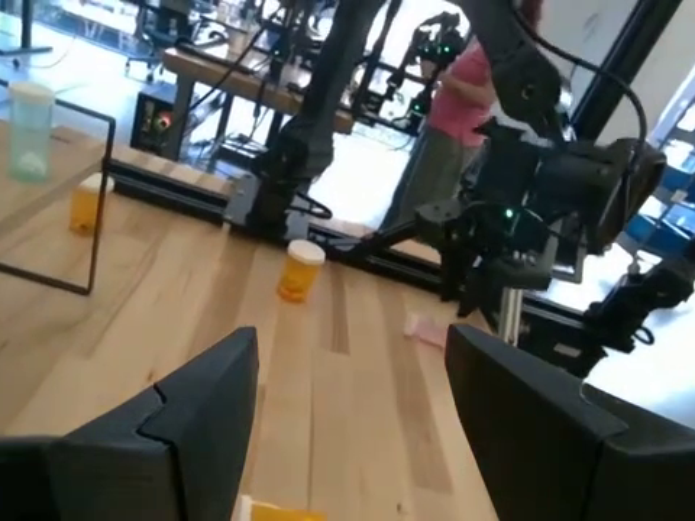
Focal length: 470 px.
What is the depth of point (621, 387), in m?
2.498
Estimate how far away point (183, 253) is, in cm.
58.8
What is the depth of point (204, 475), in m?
0.070
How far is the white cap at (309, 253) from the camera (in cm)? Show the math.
Physical size ≈ 4.8 cm
Endpoints: (289, 243), (324, 261)
Size in the image = √((324 - 289)² + (261 - 243)²) = 39 px
Distance = focal length × physical size / size in the image = 470 × 4.8 / 39 = 57.8 cm
